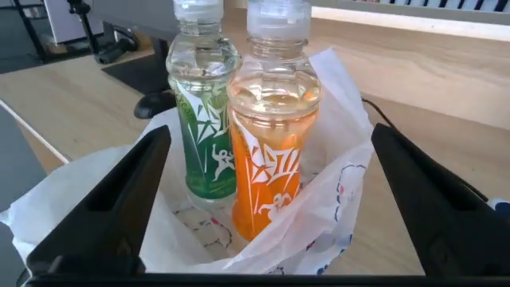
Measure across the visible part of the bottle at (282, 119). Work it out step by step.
Real size ≈ 5.7 cm
Edges: (231, 121), (315, 118)
Apparent size = √((315 − 231)² + (121 − 118)²) = 84 px
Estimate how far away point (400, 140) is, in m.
0.108
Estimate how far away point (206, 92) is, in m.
0.216
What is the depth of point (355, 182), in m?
0.268
